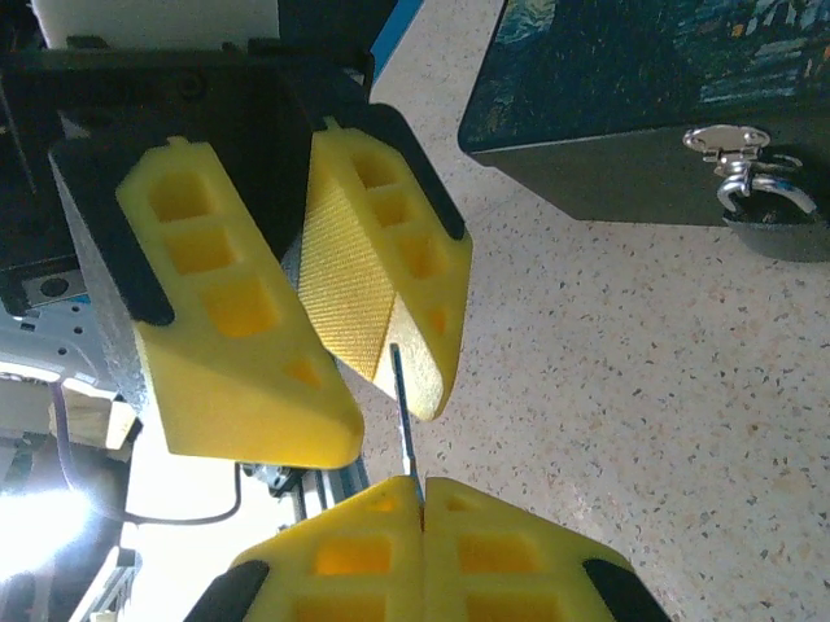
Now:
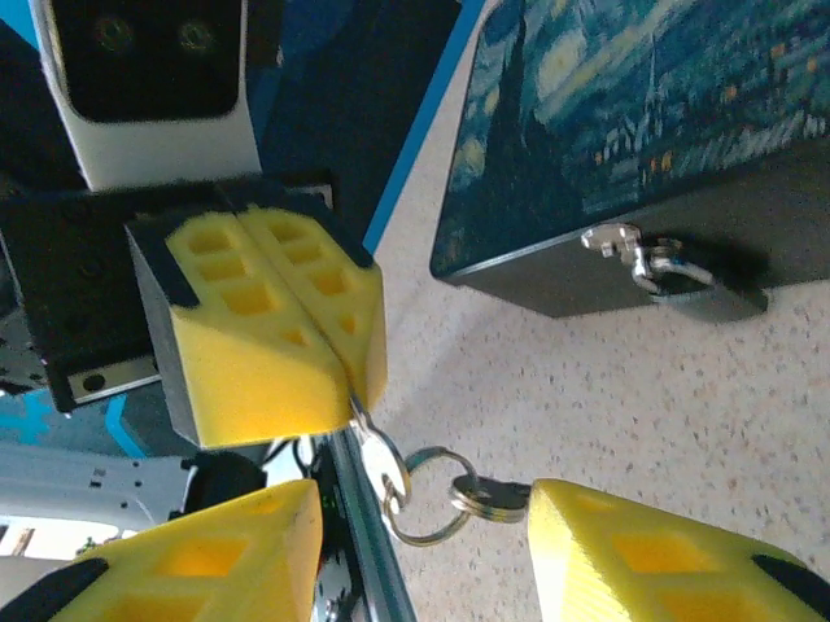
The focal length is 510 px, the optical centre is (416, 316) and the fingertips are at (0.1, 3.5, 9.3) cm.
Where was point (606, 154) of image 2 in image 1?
[751, 28]
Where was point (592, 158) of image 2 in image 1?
[726, 30]
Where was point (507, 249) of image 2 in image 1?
[575, 133]
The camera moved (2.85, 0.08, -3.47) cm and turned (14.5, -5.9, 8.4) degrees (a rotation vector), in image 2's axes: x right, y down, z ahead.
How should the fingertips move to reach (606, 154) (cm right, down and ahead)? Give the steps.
Same point in image 1: (751, 28)
Lens distortion: small
With the camera's turn undone = (751, 28) rotated by (-14.5, 5.9, -8.4) degrees = (751, 121)
Disparity in x = 751 - 606 = 145 px
Pixels from centre = 751 - 416 = 335 px
Depth = (focal length * move right - pixels from centre * move ahead) / disparity = (510 * 2.85 - 335 * (-3.47)) / 145 = (1453.5 - (-1162.45)) / 145 = 2615.95 / 145 = 18.0 cm
Right of the camera = (x - centre x) * depth / focal length = (606 - 416) * 18.0 / 510 = 6.7 cm
Down from the camera = (y - centre y) * depth / focal length = (154 - 316) * 18.0 / 510 = -5.7 cm
Offset = (right, down, depth) - fingertips = (6.7, -5.7, 18.0) - (0.1, 3.5, 9.3) = (6.6, -9.2, 8.7) cm
If I closed now, would that point be between the fingertips? no
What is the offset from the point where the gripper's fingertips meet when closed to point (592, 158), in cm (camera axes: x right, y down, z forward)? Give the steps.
Same point in image 1: (726, 30)
Lens distortion: small
With the camera's turn undone = (726, 30) rotated by (-14.5, 5.9, -8.4) degrees = (727, 127)
Disparity in x = 727 - 592 = 135 px
Pixels from centre = 727 - 416 = 311 px
Depth = (focal length * move right - pixels from centre * move ahead) / disparity = (510 * 2.85 - 311 * (-3.47)) / 135 = (1453.5 - (-1079.17)) / 135 = 2532.67 / 135 = 18.8 cm
Right of the camera = (x - centre x) * depth / focal length = (592 - 416) * 18.8 / 510 = 6.5 cm
Down from the camera = (y - centre y) * depth / focal length = (158 - 316) * 18.8 / 510 = -5.8 cm
Offset = (right, down, depth) - fingertips = (6.5, -5.8, 18.8) - (0.1, 3.5, 9.3) = (6.4, -9.3, 9.5) cm
If I closed now, would that point be between the fingertips? no
